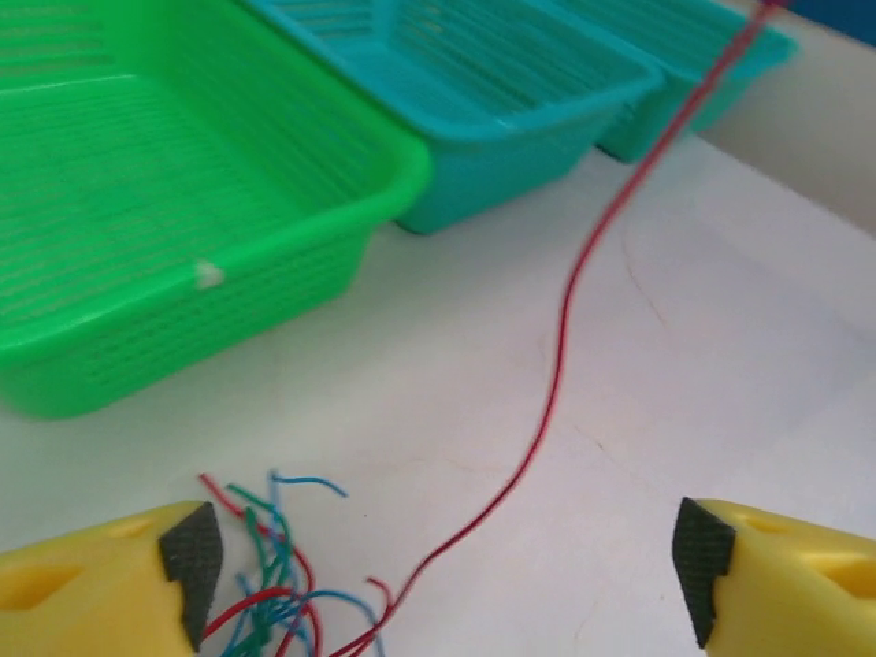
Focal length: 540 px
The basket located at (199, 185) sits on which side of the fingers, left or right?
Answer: left
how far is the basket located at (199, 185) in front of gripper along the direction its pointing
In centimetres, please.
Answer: 31.4 cm
